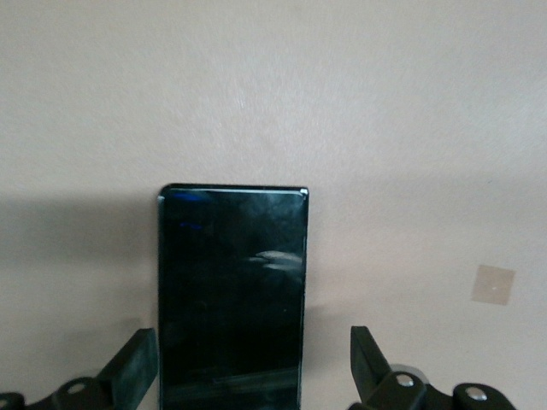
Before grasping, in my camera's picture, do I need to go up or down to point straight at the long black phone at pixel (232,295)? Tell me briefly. Move the hand up.
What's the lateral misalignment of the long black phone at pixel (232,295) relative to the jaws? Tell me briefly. Probably 1.0 cm left.
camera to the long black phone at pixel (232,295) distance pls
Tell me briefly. I'd say 15.9 cm.
